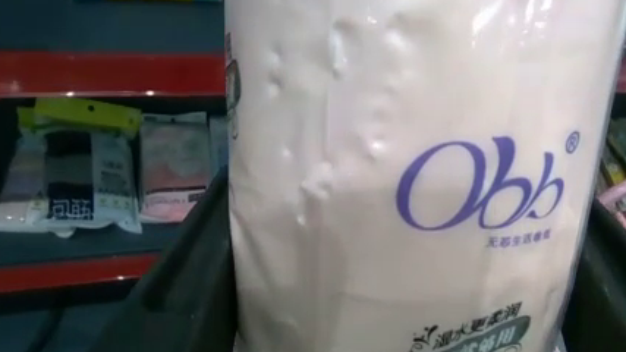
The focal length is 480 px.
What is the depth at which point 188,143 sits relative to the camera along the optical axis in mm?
852

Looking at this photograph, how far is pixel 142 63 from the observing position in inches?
17.43

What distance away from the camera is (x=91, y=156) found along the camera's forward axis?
0.785 m

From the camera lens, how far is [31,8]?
450mm

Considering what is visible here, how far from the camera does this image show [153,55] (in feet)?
1.448

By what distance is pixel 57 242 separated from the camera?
755mm

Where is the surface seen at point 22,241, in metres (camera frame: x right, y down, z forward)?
(-0.435, 0.099, 0.751)

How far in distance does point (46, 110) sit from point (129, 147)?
5.27 inches

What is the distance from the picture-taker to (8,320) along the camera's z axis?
3.454ft

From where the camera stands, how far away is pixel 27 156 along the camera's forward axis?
2.614ft

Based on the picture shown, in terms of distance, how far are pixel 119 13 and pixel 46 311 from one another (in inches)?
33.45

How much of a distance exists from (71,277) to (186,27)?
493mm

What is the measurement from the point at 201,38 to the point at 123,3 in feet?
0.271

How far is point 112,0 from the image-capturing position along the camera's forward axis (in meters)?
0.468

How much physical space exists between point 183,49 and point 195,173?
391mm

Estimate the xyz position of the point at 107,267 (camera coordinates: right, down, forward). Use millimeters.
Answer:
(-317, 143, 765)

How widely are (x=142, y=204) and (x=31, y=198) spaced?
0.518 feet

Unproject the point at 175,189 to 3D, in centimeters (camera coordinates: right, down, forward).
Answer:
(-22.0, 2.3, 79.2)
